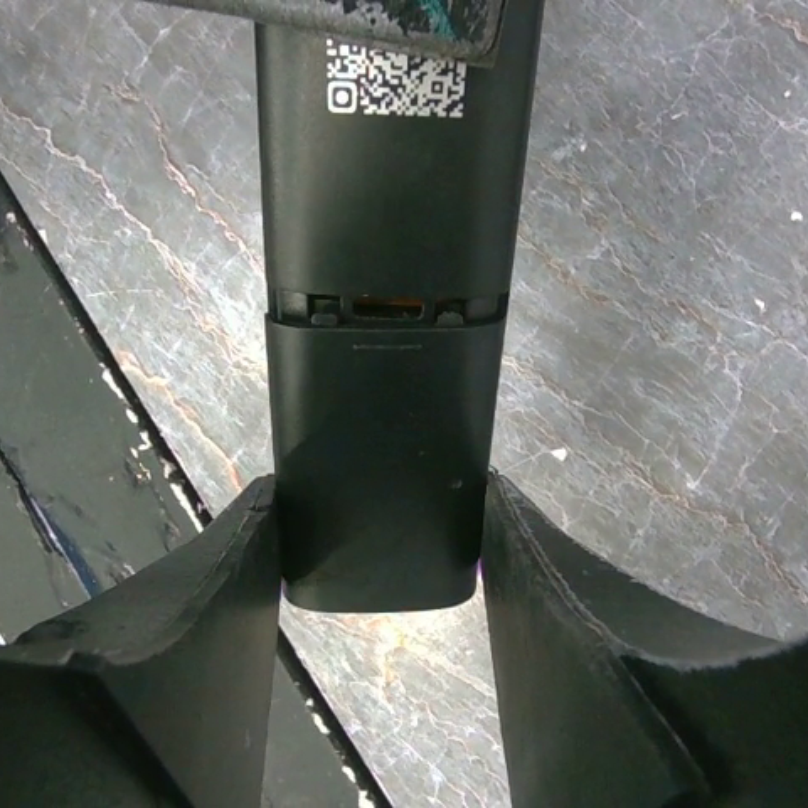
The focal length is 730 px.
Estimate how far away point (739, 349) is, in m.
0.214
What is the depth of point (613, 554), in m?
0.233
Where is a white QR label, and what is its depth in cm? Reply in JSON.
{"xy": [394, 79], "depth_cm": 9.6}
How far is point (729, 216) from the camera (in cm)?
21.1
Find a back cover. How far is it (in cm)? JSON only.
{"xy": [384, 457], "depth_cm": 12.1}
